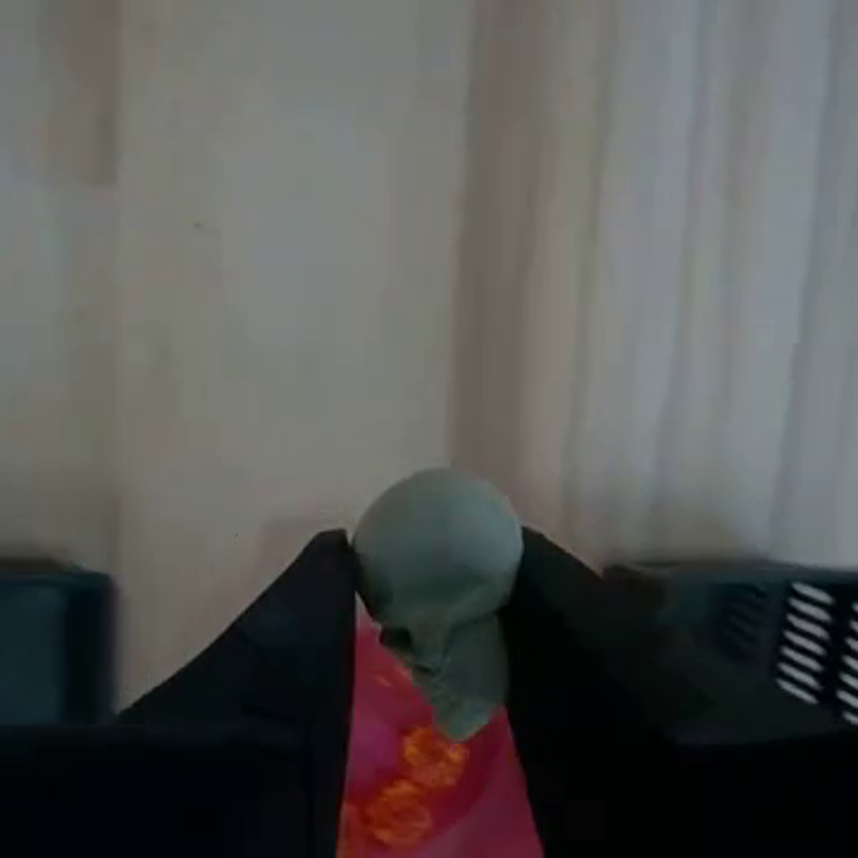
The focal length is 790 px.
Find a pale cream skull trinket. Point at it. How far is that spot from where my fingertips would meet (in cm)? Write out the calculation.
Where the fingertips would meet: at (412, 566), depth ≈ 10.9 cm
Pale cream skull trinket: at (437, 585), depth ≈ 9.5 cm
Forward = object depth − fingertip depth = 9.5 − 10.9 = -1.4 cm
Right of the fingertips ≈ 0.2 cm
Down from the fingertips ≈ 0.0 cm
Total distance = √(forward² + right² + down²) = √((-1.4)² + 0.2² + 0.0²) = 1.4 cm
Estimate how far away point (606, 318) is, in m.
0.281
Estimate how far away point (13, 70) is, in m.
0.221
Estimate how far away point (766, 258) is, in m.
0.294
